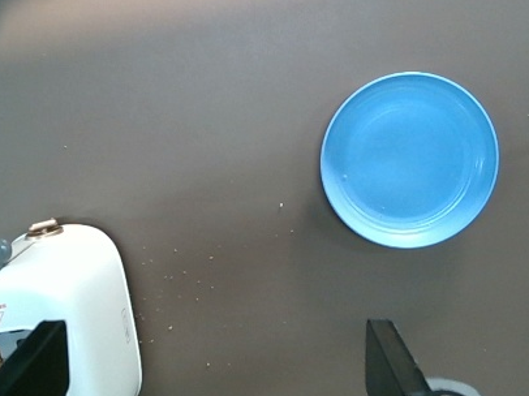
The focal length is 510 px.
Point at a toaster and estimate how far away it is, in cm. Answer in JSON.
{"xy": [78, 305], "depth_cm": 44.9}
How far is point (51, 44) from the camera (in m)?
0.571
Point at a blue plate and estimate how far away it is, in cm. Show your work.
Pixel: (409, 160)
Edges: (345, 224), (472, 97)
Span in pixels = sqrt((472 - 345)**2 + (224 - 97)**2) = 180 px
Physical span ~ 19.8 cm
Distance from the camera = focal length * physical span / span in pixels = 510 * 19.8 / 180 = 56.1 cm
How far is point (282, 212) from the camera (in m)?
0.589
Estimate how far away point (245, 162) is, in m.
0.583
